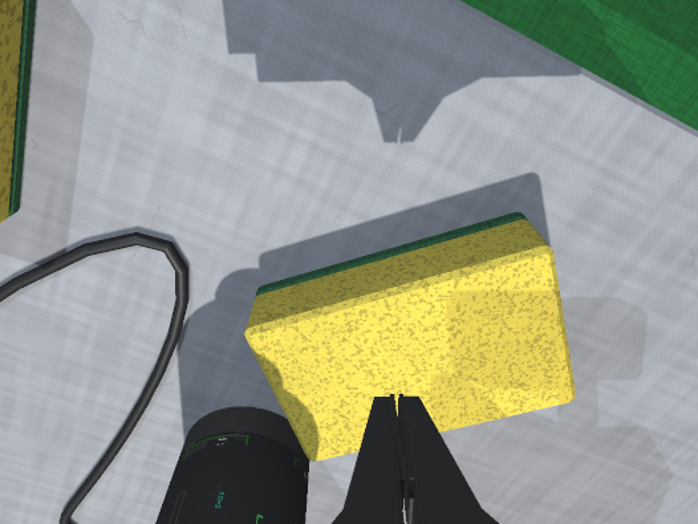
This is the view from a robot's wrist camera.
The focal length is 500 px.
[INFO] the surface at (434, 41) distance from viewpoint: 15.9 centimeters
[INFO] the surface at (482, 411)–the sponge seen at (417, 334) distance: 4.5 centimeters
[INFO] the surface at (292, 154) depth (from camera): 17.6 centimeters
